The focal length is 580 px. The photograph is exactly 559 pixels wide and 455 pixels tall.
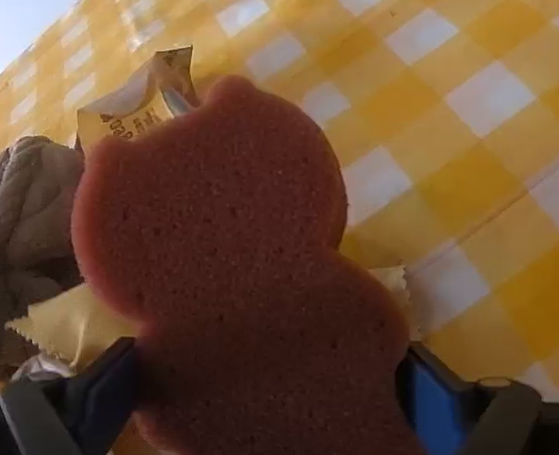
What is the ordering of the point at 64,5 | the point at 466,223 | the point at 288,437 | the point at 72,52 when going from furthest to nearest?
the point at 64,5 → the point at 72,52 → the point at 466,223 → the point at 288,437

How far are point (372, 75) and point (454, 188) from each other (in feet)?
0.251

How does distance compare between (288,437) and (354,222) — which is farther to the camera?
(354,222)

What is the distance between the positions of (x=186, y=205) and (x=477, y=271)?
107 mm

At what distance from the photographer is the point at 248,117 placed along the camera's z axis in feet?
0.432

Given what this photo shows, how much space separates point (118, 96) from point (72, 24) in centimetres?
26.4

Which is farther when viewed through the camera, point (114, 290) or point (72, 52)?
point (72, 52)

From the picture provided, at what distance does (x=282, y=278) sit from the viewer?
123 mm

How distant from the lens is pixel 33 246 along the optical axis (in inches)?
9.91

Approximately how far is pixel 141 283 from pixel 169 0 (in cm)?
32.5

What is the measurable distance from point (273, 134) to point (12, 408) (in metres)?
0.080

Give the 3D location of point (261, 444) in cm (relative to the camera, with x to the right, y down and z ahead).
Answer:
(-0.4, 4.5, 11.6)

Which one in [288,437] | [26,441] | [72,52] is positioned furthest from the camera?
[72,52]

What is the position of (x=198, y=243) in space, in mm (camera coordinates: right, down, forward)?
(-18, 4, 127)

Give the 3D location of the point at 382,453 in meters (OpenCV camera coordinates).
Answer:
(0.021, 0.046, 0.113)

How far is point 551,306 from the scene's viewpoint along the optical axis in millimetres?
168

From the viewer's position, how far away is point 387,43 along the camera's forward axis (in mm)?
260

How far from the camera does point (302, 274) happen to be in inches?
4.83

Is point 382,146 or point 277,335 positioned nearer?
point 277,335

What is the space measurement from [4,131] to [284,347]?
15.53 inches

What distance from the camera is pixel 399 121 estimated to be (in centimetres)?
23.5

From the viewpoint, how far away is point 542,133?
19.8cm

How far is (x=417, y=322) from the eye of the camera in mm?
190
